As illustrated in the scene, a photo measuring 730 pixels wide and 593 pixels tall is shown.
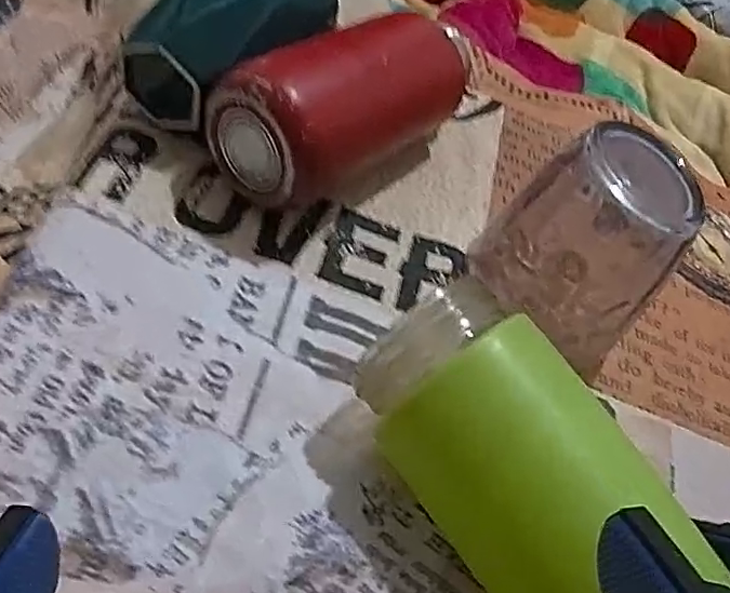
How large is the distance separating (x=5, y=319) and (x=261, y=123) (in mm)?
112

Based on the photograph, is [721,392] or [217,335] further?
[721,392]

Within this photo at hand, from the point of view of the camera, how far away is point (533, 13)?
66.5cm

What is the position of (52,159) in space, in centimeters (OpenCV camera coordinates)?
(-19.3, -8.8, 37.7)

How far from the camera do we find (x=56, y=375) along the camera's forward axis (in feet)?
0.65

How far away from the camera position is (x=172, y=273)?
23.4cm

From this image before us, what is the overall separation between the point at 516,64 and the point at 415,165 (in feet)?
1.10

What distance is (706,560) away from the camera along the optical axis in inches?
6.28

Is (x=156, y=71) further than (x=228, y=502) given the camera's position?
Yes

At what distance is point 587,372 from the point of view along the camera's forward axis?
0.27 metres

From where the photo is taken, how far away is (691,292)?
1.053ft

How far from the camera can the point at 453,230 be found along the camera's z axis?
0.943 feet

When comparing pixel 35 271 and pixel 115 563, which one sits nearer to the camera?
pixel 115 563

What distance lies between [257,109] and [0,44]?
0.34 m

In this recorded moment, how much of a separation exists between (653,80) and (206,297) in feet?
1.99

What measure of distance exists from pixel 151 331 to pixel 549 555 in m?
0.14

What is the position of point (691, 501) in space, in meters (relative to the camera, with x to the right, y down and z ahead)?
(0.139, 0.084, 0.246)

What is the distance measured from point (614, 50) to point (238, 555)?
666 mm

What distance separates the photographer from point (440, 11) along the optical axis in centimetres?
55.2

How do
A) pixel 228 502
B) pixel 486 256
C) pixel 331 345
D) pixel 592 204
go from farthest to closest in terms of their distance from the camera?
pixel 486 256, pixel 331 345, pixel 592 204, pixel 228 502

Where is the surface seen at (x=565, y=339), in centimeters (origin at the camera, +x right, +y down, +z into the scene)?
(7.7, 1.6, 24.7)

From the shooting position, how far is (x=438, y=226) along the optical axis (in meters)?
0.29

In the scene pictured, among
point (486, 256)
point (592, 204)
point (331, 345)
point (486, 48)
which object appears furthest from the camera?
point (486, 48)
